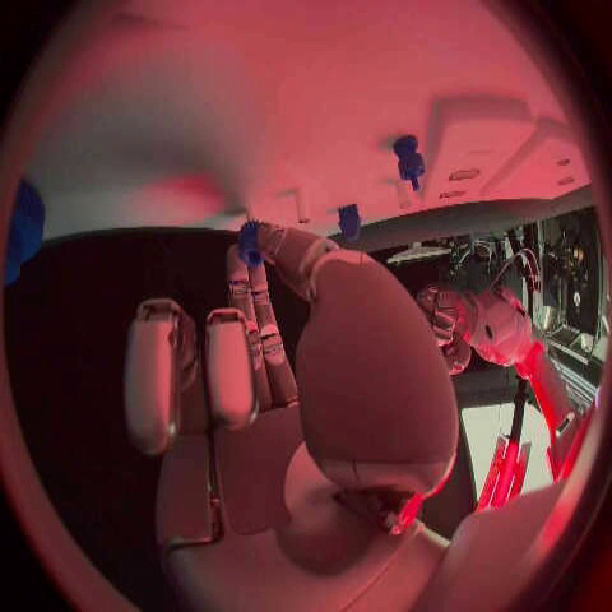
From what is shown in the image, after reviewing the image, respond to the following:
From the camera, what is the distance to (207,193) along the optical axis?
0.082 metres

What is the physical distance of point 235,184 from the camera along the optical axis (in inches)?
3.28

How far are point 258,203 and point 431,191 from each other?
13.8 centimetres

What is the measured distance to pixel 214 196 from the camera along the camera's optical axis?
8.9 cm

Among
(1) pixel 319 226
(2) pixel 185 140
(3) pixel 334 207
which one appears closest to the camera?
(2) pixel 185 140

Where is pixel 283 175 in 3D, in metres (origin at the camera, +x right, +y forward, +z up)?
(-0.010, 0.086, 0.059)

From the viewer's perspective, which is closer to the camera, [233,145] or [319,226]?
[233,145]

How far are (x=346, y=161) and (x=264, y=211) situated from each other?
7.2cm

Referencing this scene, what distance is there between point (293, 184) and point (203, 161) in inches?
2.23

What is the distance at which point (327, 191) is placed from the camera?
0.115m

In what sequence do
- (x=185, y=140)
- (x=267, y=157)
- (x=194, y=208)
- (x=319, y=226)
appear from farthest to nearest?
(x=319, y=226) → (x=194, y=208) → (x=267, y=157) → (x=185, y=140)

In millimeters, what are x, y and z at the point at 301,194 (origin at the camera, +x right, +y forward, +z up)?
(0, 105, 59)

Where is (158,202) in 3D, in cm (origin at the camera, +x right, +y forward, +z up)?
(-8.0, 7.0, 4.7)

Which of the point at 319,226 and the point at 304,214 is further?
the point at 319,226

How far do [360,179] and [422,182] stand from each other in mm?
49

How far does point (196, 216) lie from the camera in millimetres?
103

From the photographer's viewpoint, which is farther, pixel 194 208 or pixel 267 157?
pixel 194 208

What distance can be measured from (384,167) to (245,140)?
3.32 inches

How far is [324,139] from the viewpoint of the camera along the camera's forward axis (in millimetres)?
63

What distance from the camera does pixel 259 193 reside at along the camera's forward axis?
0.099m

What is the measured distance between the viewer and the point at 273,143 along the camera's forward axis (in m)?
0.061

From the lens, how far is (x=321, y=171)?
0.292ft
